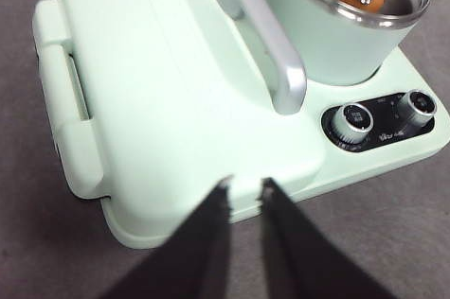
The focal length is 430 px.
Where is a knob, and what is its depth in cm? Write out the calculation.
Position in the image: (351, 119)
Endpoints: (336, 112), (367, 133)
Span in the image = √((367 - 336)² + (133 - 112)²) = 37 px
Actual span ≈ 3.2 cm
Depth = focal length · actual span / span in the image = 430 · 3.2 / 37 = 37.2 cm
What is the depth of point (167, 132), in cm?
31.0
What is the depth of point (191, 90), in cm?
34.1
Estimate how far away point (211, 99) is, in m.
0.340
